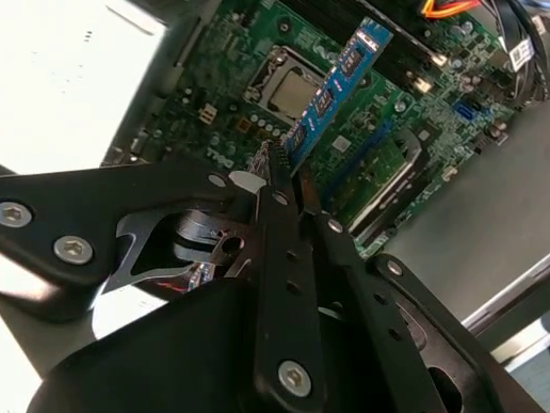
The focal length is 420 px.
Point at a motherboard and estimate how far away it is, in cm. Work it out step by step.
Pixel: (431, 104)
Opposite edges: (207, 26), (453, 176)
Size in pixels = sqrt((453 - 207)^2 + (176 - 26)^2) = 288 px
Actual size: about 24.3 cm
Distance from the camera = focal length * actual size / size in pixels = 420 * 24.3 / 288 = 35.4 cm
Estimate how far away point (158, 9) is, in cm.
20.1
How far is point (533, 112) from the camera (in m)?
0.326
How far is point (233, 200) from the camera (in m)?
0.120
